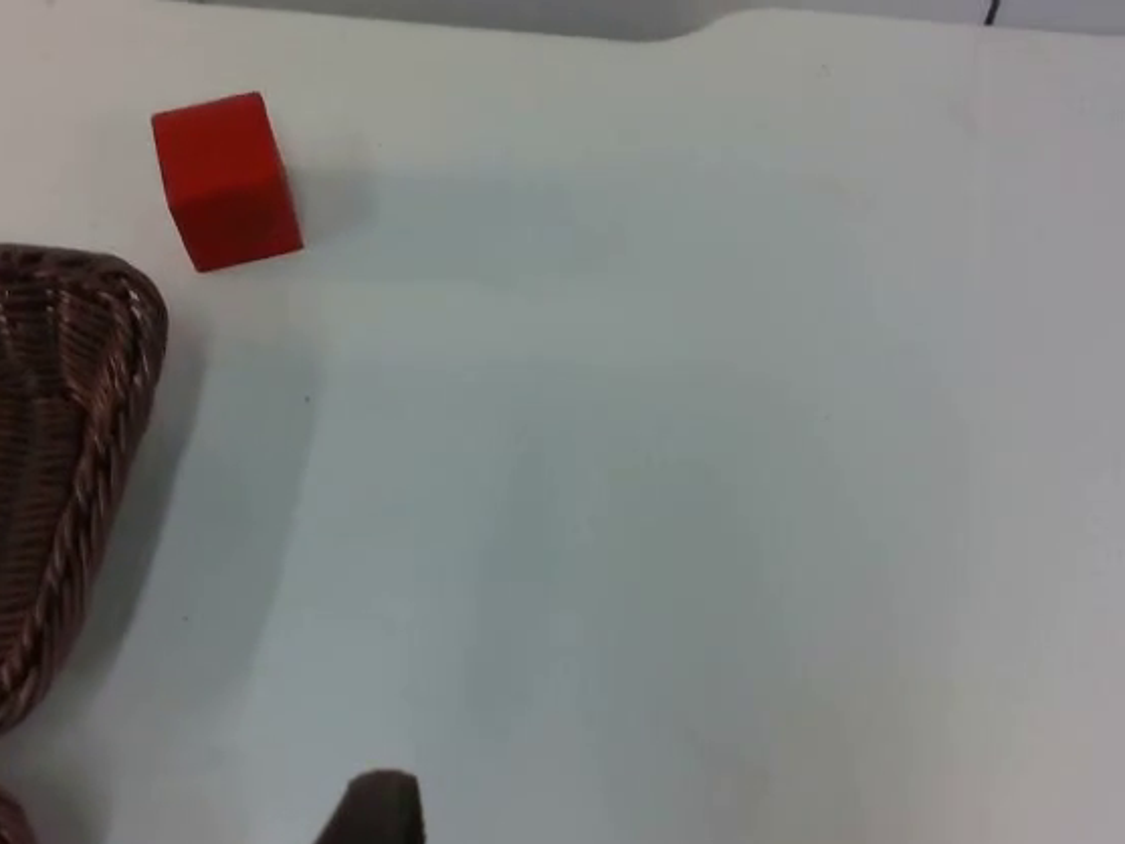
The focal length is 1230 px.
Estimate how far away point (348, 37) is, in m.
0.611
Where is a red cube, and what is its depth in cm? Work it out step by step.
Position in the image: (227, 180)
Edges: (165, 197), (283, 168)
Apparent size = sqrt((283 - 165)^2 + (197 - 168)^2) = 122 px
Real size ≈ 5.0 cm
Depth = focal length * real size / apparent size = 1230 * 5.0 / 122 = 50.4 cm
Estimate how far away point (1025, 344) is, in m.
0.509
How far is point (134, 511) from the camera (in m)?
0.500
